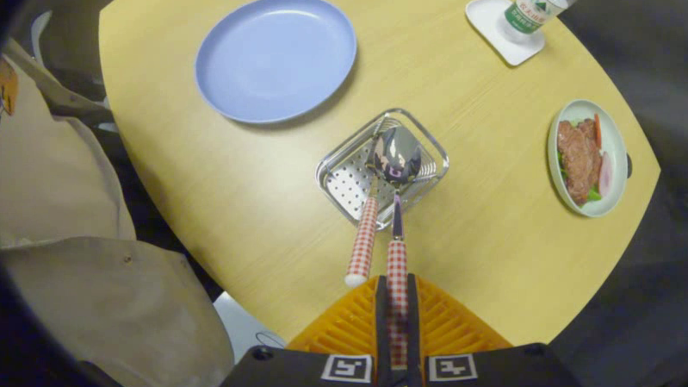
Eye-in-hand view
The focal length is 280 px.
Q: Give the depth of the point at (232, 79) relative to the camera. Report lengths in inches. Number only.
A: 12.8
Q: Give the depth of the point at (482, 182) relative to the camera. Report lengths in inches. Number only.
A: 13.2
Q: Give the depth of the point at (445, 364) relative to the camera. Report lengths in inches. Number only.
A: 2.6
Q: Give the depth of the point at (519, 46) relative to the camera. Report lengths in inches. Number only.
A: 13.1
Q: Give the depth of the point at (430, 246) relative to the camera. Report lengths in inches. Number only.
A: 13.2
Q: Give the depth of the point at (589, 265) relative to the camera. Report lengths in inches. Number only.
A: 12.8
